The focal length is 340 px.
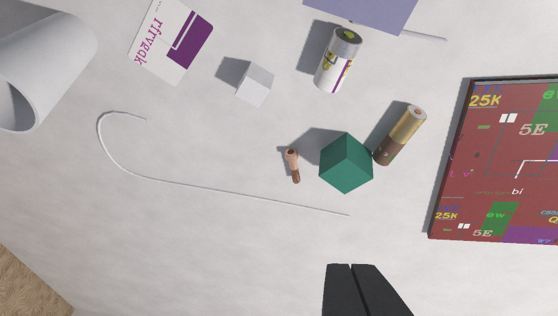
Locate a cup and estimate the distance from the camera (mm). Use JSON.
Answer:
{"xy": [41, 68], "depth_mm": 266}

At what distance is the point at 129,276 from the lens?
0.74m

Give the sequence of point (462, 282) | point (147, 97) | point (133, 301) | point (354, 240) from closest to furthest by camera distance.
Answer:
point (147, 97)
point (354, 240)
point (462, 282)
point (133, 301)

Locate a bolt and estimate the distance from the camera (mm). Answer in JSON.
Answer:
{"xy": [293, 163], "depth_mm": 397}

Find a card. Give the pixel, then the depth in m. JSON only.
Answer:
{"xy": [169, 39], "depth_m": 0.320}

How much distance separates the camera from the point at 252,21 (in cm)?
29.7

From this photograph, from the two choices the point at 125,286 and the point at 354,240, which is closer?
the point at 354,240

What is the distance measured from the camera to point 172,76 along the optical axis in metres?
0.35

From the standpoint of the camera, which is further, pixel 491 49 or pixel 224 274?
pixel 224 274

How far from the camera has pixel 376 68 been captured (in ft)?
1.02

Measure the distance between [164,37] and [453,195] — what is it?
0.36 m

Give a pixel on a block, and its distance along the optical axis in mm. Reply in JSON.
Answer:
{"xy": [254, 85], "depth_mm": 312}

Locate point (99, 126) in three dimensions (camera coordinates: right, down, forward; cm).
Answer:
(-22.0, -3.9, 41.5)

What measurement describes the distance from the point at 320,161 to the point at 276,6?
16.7 cm

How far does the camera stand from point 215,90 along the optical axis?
0.35 meters

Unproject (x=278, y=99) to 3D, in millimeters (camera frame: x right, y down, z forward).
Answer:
(0, -61, 351)

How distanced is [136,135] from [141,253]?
0.33 metres

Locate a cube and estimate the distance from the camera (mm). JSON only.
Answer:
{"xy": [346, 164], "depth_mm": 345}

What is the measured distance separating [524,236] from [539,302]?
225 mm

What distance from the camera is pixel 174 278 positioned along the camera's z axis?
715 mm

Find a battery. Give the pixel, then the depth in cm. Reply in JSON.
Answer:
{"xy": [337, 59], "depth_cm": 28.2}

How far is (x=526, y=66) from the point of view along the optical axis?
28.9cm

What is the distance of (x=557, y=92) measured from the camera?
0.952 feet
